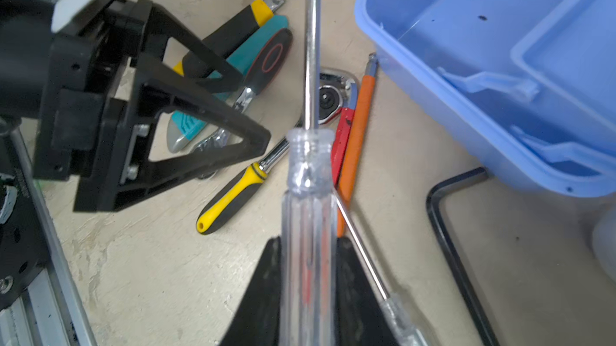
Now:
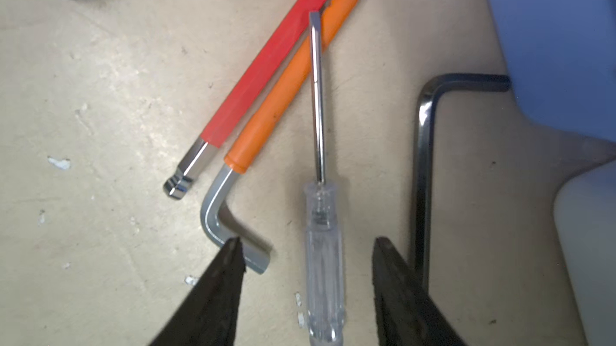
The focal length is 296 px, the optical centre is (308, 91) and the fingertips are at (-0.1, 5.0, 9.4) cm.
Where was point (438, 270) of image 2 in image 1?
out of view
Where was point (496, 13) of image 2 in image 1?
[449, 131]
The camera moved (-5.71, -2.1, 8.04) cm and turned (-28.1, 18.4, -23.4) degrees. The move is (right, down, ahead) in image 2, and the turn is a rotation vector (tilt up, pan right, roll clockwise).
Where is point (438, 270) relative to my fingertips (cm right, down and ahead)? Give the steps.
Match in image 1: out of view, so can't triangulate
Depth by eye ≈ 14.9 cm
Right of the camera ≈ 6.6 cm
Down from the camera ≈ 8.5 cm
Offset = (right, down, depth) - fingertips = (6.6, 8.5, 14.9) - (-0.1, 5.0, 9.4) = (6.7, 3.5, 5.5) cm
Between the fingers? no
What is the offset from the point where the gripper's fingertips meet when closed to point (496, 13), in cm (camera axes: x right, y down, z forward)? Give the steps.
Match in image 1: (449, 131)
Lens distortion: small
With the camera's turn undone = (449, 131) rotated by (28.1, -18.4, 23.4) degrees = (351, 19)
Parallax in x = 351 - 496 = -145 px
Pixels from centre = 351 - 308 = 43 px
Depth = (focal length * move right - pixels from centre * move ahead) / parallax = (296 * (-5.71) - 43 * 8.04) / (-145) = (-1690.16 - 345.72) / (-145) = -2035.88 / (-145) = 14.0 cm
Right of the camera ≈ 8.9 cm
Down from the camera ≈ -3.5 cm
Offset = (right, down, depth) - fingertips = (8.9, -3.5, 14.0) - (-0.1, 5.0, 9.4) = (9.0, -8.5, 4.6) cm
Between the fingers? no
